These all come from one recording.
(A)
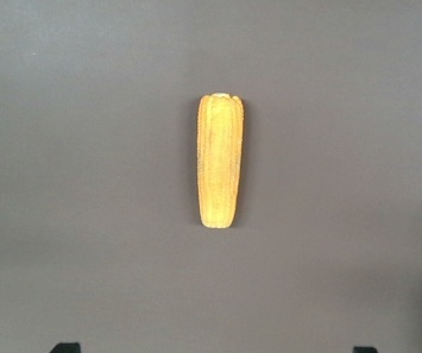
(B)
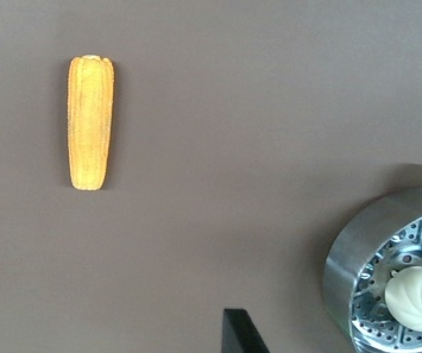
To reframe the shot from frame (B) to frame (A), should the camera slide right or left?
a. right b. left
b. left
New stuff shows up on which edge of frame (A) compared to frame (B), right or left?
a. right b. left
b. left
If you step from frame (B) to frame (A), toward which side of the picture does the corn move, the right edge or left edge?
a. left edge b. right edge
b. right edge
